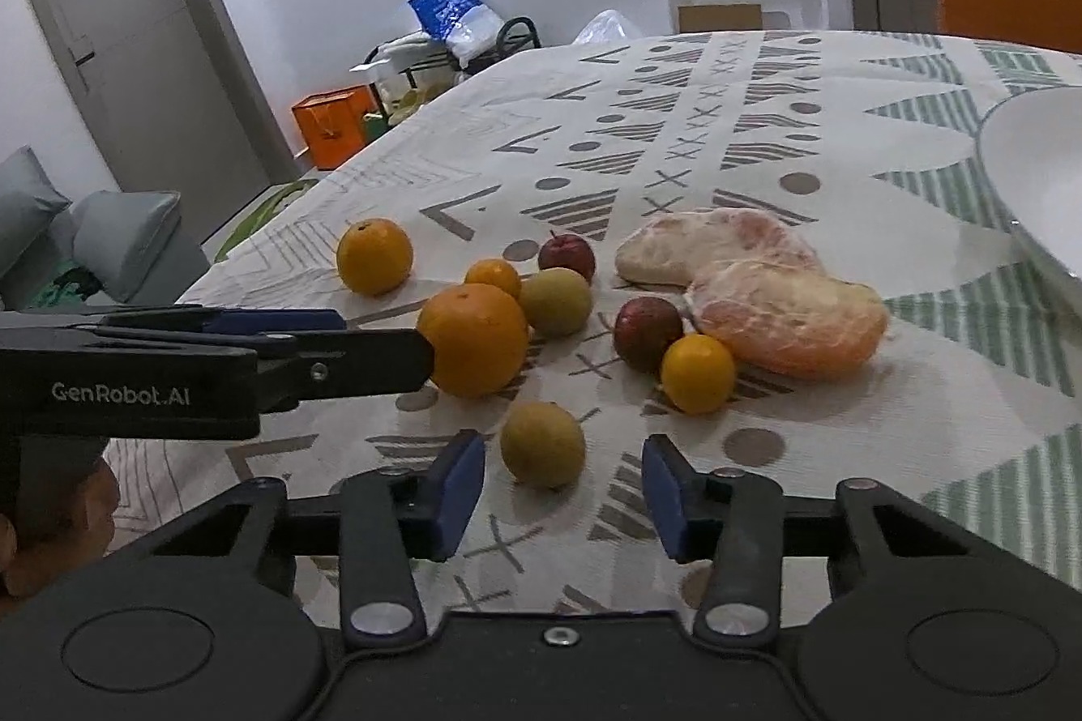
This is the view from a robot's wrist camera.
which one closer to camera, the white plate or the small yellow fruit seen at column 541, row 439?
the small yellow fruit
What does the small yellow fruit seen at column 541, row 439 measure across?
0.026 metres
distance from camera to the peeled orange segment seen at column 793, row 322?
0.180 metres
